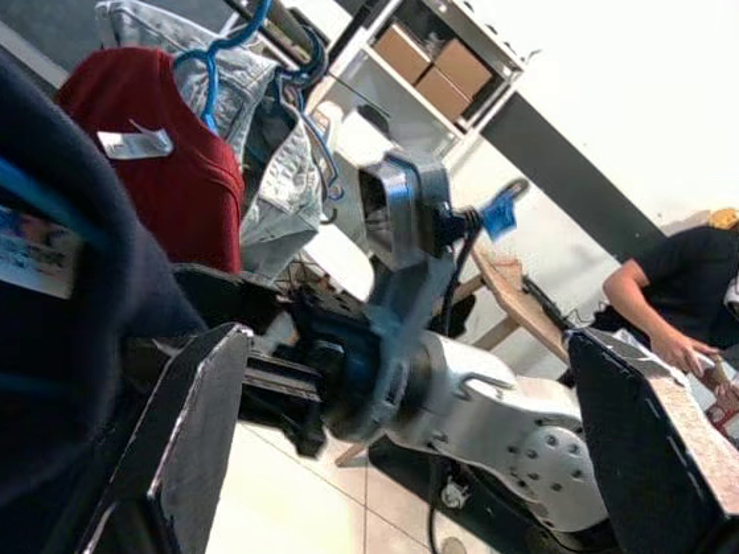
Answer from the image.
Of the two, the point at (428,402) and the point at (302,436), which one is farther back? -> The point at (428,402).
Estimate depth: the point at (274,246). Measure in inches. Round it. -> 31 inches.
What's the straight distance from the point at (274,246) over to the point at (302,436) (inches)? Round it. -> 24 inches.
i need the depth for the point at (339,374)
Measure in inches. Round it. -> 9 inches.
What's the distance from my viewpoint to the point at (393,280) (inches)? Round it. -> 10 inches.
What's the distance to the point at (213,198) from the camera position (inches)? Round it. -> 16 inches.
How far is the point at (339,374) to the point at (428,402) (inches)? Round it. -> 2 inches.
